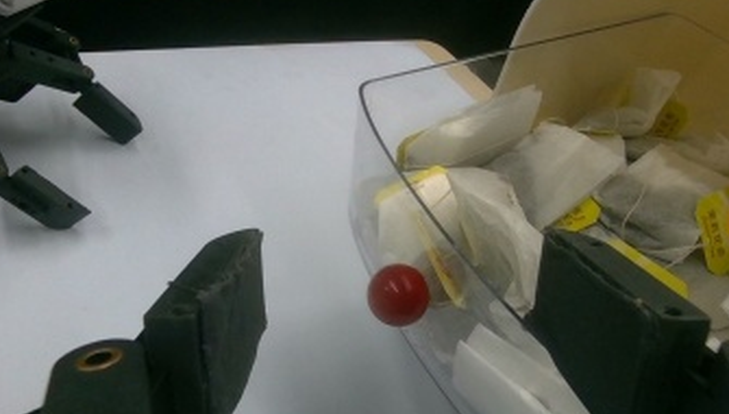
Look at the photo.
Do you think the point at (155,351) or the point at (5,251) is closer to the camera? The point at (155,351).
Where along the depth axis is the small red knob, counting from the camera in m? 0.123 m.
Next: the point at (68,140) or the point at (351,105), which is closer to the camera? The point at (68,140).
